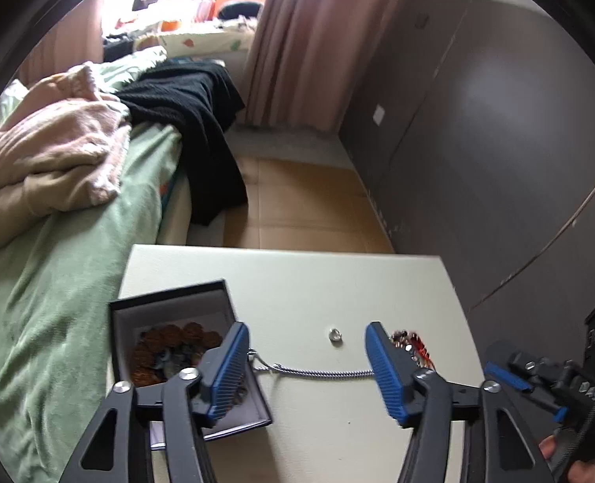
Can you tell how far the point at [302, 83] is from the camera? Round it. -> 119 cm
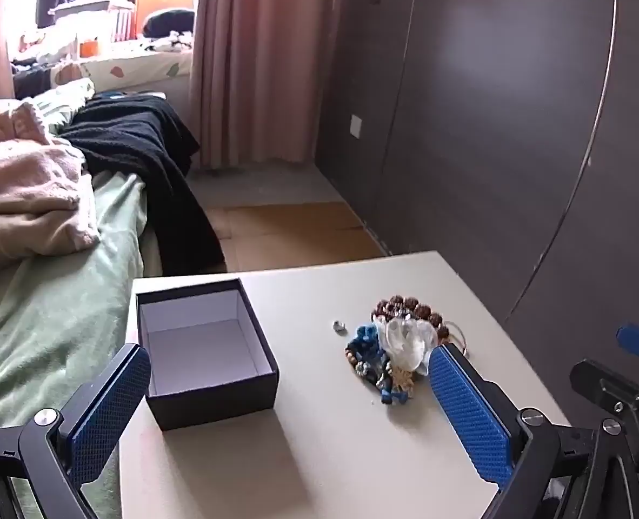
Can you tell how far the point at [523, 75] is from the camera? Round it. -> 58 cm
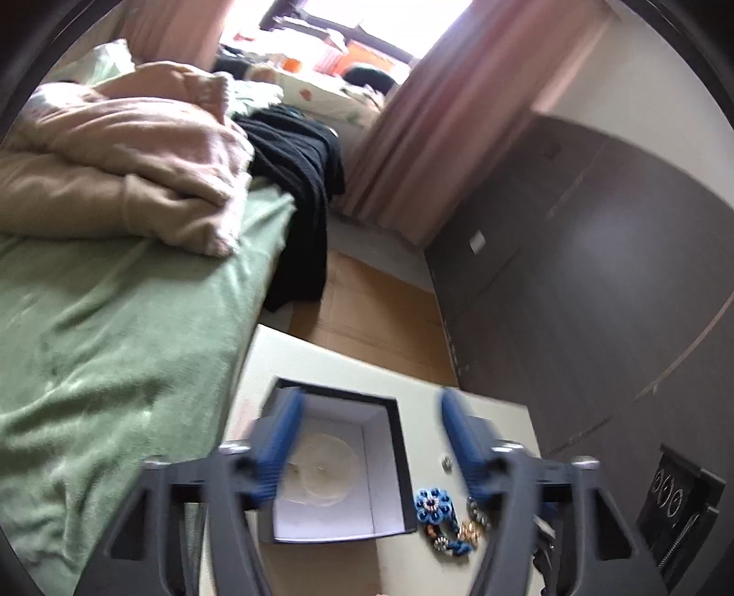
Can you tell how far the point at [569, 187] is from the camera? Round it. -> 79 cm
